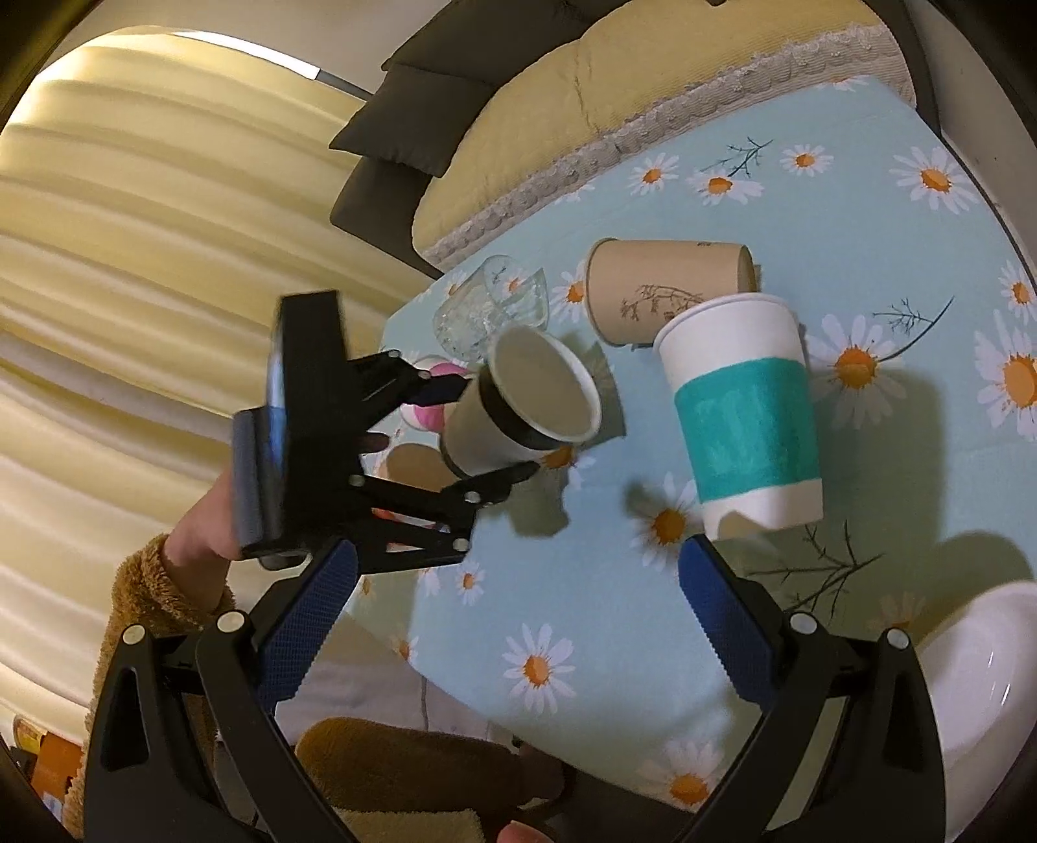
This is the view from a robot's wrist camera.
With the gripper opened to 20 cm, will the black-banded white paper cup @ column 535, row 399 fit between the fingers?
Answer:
Yes.
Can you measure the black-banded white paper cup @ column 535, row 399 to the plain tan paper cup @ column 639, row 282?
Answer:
8.5 cm.
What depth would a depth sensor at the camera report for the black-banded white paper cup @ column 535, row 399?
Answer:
21.1 cm.
